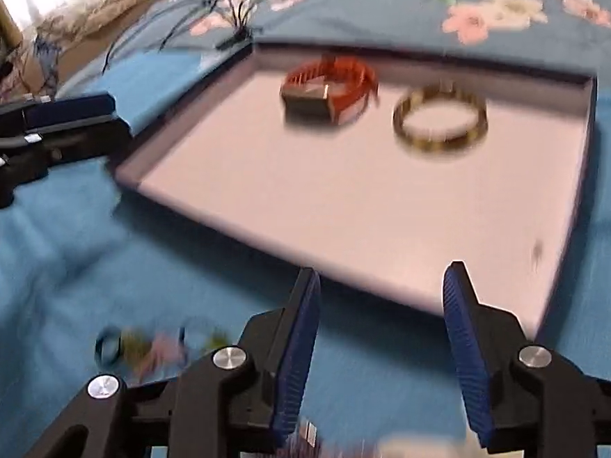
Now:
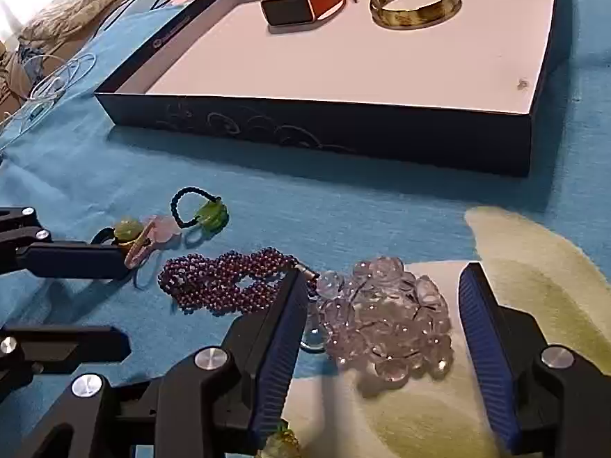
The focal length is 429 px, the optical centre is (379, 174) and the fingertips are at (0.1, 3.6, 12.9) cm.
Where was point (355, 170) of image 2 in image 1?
[361, 330]
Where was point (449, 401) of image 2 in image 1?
out of view
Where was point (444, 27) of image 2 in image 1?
[467, 158]
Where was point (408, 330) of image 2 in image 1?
out of view
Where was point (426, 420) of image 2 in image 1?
out of view
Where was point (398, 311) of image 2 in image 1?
out of view
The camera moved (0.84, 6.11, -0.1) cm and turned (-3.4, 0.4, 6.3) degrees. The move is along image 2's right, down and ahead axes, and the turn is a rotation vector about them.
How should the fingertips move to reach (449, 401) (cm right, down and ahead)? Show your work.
Same point in image 1: out of view, so can't triangulate
Estimated depth ≈ 11.3 cm
Right of the camera ≈ 2.1 cm
Down from the camera ≈ 6.7 cm
Offset = (right, down, depth) − fingertips = (2.1, 6.7, 11.3) − (0.1, 3.6, 12.9) = (2.0, 3.1, -1.6) cm
Is that point where the fingertips would close? no
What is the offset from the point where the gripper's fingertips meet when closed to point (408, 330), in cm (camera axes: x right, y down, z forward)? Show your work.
Same point in image 1: out of view, so can't triangulate
Estimated depth ≈ 12.5 cm
Right of the camera ≈ 0.9 cm
Down from the camera ≈ 4.8 cm
Offset = (right, down, depth) − fingertips = (0.9, 4.8, 12.5) − (0.1, 3.6, 12.9) = (0.8, 1.2, -0.4) cm
Is that point where the fingertips would close? yes
